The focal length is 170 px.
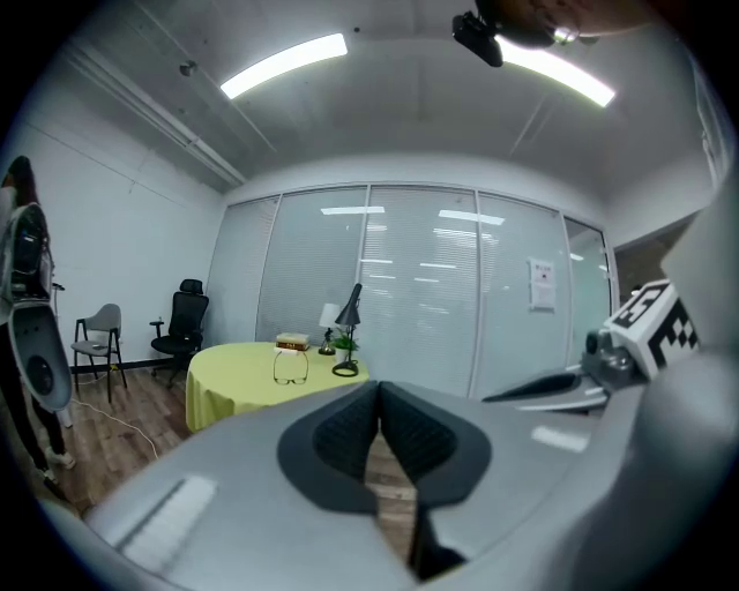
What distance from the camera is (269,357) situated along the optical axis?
0.95m

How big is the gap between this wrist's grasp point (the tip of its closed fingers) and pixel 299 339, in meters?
1.29

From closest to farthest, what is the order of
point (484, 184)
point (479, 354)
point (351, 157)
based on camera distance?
1. point (479, 354)
2. point (484, 184)
3. point (351, 157)

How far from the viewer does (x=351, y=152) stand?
1.81m

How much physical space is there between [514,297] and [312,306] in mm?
1920

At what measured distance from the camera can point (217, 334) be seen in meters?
1.85

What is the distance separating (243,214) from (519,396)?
3007 millimetres

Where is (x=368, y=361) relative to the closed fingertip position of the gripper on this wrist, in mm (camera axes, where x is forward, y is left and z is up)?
(1384, 40, -549)

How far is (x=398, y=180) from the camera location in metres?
1.65

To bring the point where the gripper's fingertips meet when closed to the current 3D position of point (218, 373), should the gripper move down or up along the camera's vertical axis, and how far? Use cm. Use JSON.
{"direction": "down", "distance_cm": 29.2}

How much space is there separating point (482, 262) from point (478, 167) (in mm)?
1165

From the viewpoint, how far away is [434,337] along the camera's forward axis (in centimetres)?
143.0

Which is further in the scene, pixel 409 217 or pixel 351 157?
pixel 351 157

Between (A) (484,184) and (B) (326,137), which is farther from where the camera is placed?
(B) (326,137)

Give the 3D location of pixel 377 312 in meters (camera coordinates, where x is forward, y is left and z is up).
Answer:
(1.535, -0.040, -0.158)

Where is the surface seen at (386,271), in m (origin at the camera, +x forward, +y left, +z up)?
(1.567, -0.124, 0.206)

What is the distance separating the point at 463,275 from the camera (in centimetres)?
145.2

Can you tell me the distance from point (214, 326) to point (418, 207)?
2940 millimetres

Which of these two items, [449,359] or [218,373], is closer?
[218,373]

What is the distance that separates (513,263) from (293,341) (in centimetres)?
204.8

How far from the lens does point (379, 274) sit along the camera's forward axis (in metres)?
1.57

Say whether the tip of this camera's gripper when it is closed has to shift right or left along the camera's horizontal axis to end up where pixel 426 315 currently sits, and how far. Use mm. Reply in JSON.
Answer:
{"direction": "right", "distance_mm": 460}

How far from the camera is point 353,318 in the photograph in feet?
3.12

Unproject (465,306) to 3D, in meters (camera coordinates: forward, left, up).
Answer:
(1.418, -0.817, -0.106)

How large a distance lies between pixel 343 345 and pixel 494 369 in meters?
1.36

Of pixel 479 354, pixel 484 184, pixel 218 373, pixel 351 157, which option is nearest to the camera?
pixel 218 373

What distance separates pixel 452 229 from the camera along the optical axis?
4.983ft
